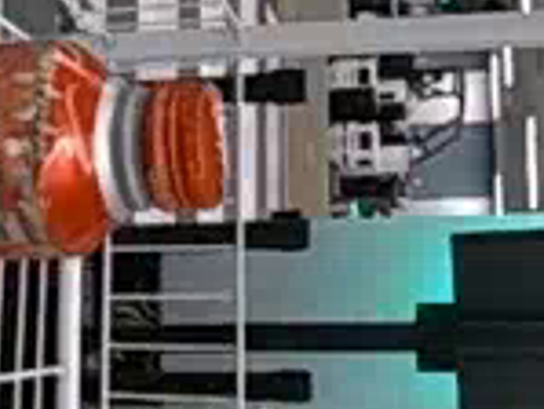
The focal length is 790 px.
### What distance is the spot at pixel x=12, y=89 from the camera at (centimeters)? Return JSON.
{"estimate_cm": 21.3}

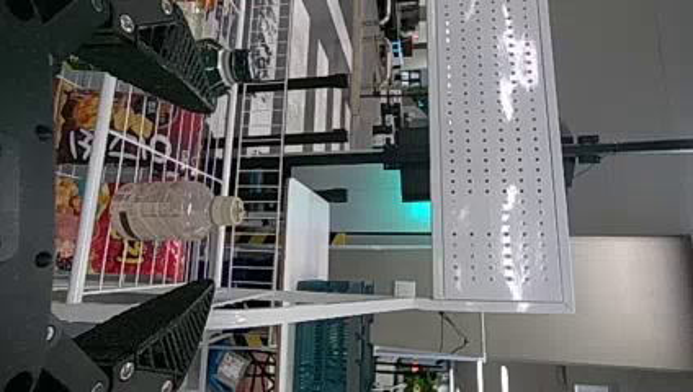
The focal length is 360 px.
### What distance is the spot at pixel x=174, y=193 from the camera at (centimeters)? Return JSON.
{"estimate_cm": 32.1}

